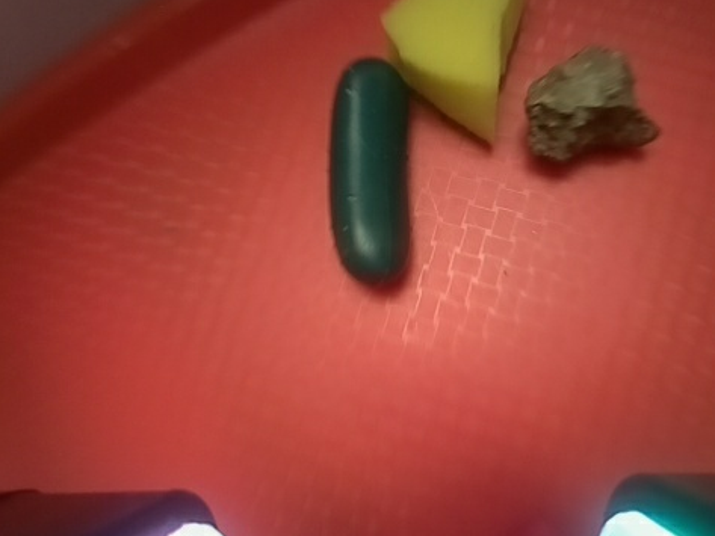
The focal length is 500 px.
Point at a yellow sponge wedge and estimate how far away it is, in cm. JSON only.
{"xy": [463, 36], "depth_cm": 14.4}
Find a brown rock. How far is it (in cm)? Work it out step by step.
Pixel: (588, 104)
Edges: (526, 138), (633, 88)
Apparent span = sqrt((633 - 526)^2 + (138 - 88)^2) = 118 px
Real span ≈ 3.3 cm
Distance = focal length * real span / apparent span = 500 * 3.3 / 118 = 14.0 cm
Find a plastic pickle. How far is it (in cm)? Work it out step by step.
Pixel: (371, 166)
Edges: (370, 58), (370, 284)
Apparent span = 284 - 58 = 226 px
Real span ≈ 7.4 cm
Distance = focal length * real span / apparent span = 500 * 7.4 / 226 = 16.4 cm
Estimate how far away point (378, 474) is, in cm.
16.5
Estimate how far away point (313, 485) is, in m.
0.167
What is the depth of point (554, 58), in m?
0.167
